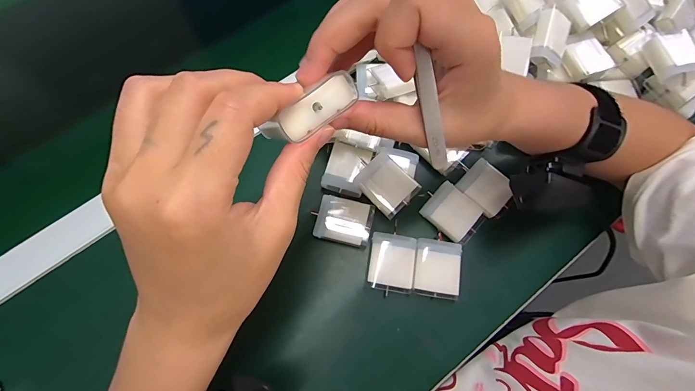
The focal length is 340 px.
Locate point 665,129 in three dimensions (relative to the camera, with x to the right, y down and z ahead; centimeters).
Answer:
(25.8, -5.3, 27.3)

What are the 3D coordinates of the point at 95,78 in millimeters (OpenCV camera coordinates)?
(-1265, -586, 1693)

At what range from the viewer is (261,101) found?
0.431ft

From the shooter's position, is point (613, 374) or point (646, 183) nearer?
point (613, 374)

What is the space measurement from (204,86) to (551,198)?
246 mm

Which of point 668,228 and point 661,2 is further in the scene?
point 661,2

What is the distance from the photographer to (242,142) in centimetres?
12.7

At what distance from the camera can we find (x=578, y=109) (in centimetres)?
24.1

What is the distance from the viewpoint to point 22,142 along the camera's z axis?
1.528 m

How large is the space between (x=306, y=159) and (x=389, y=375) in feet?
0.769

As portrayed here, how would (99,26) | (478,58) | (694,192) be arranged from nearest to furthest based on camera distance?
(478,58) < (694,192) < (99,26)

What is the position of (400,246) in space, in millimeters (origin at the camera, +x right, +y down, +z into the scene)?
(49, 47, 312)

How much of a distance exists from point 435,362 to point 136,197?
28.2 centimetres

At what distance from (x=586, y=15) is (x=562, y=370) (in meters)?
0.345

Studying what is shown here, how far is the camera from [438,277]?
0.306 m

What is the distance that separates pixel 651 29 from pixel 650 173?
0.660ft

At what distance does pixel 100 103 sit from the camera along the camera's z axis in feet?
5.738

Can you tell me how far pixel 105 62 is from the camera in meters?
1.699

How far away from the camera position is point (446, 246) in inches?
12.34

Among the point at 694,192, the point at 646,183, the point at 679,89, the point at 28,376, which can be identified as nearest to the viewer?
the point at 694,192

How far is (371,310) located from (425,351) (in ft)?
0.196

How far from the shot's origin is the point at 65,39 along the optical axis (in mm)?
1542

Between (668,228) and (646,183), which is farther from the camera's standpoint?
(646,183)
